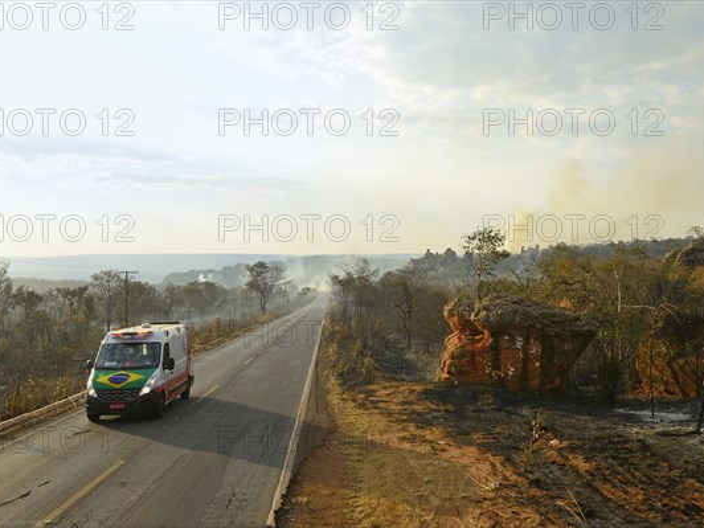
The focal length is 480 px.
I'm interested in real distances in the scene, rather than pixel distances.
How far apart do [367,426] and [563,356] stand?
7579mm

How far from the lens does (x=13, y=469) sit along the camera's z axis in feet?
33.6

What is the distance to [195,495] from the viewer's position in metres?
8.95

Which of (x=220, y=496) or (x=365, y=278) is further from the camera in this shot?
(x=365, y=278)

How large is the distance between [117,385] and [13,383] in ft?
110

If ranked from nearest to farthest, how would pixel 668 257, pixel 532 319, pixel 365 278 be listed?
pixel 532 319 < pixel 668 257 < pixel 365 278

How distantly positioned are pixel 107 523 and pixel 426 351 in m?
29.7

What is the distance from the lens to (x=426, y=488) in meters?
9.26

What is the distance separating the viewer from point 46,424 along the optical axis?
14.1 m

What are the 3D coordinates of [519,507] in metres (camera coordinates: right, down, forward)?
(2.82, 4.11, 8.15)

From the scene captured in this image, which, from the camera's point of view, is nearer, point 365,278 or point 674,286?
point 674,286

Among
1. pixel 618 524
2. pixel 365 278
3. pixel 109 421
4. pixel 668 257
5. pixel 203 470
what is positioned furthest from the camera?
pixel 365 278

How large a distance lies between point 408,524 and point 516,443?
17.6 feet

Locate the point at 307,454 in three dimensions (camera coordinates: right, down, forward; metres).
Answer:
(-1.07, 4.59, 11.61)

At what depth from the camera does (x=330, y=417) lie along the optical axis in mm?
15328

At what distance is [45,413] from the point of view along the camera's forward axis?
600 inches

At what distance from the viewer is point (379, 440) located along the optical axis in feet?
41.6

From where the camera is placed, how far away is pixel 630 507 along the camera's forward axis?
27.0 ft

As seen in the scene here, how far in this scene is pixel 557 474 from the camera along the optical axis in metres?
9.84

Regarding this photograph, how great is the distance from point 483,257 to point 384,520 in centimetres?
2261

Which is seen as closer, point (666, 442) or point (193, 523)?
point (193, 523)

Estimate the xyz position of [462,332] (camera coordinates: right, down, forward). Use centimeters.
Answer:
(436, 273, 1910)

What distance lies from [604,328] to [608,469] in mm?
8549
